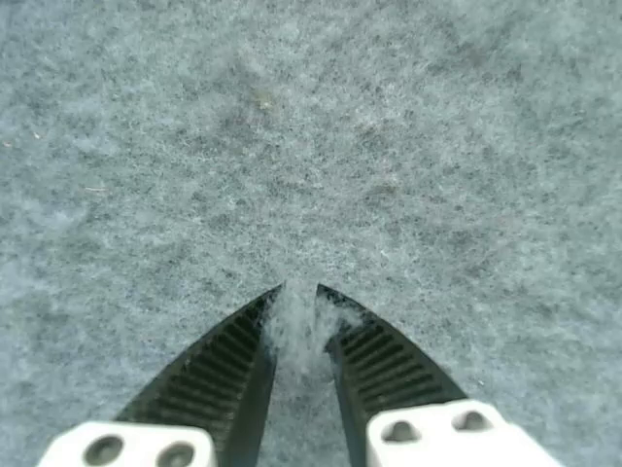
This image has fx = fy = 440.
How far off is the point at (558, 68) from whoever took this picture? about 13.6cm
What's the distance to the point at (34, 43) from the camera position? about 14.2cm
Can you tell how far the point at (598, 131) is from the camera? about 13.5cm
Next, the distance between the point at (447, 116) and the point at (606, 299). about 7.3cm
